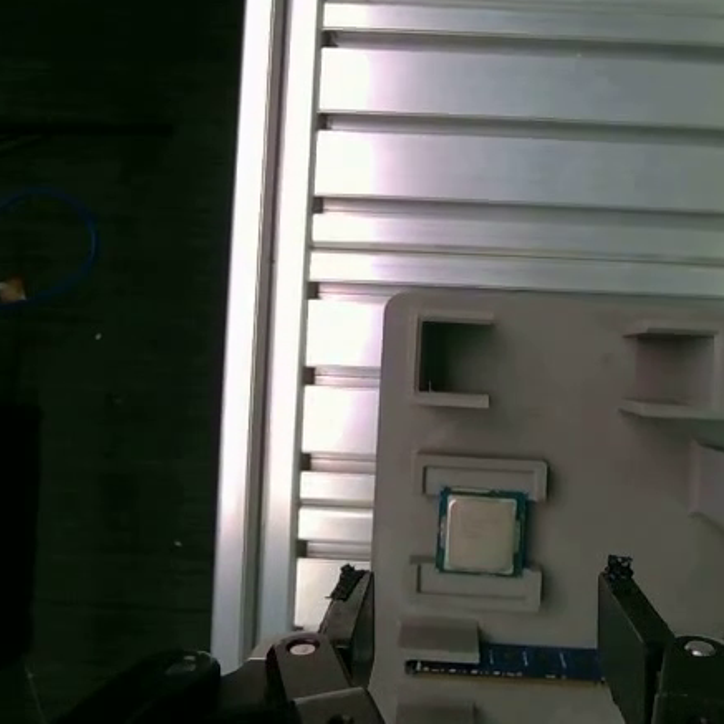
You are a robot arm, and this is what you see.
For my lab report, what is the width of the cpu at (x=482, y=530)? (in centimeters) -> 3.8 cm.
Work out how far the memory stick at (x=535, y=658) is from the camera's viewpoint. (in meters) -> 0.282 m.
